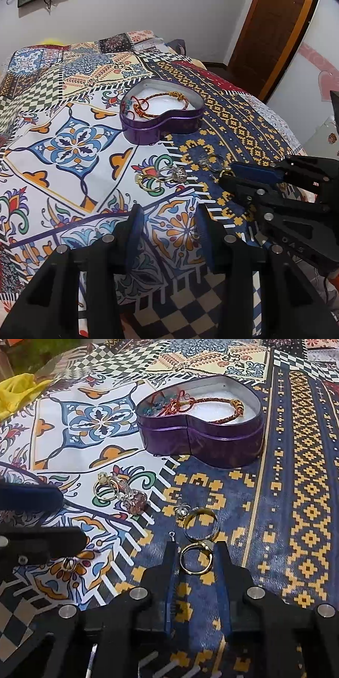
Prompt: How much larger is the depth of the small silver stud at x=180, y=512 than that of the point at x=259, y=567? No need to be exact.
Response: Roughly 32 millimeters.

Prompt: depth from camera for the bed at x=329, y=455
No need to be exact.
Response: 145 millimeters from the camera.

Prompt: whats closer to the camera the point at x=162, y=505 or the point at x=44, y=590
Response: The point at x=44, y=590.

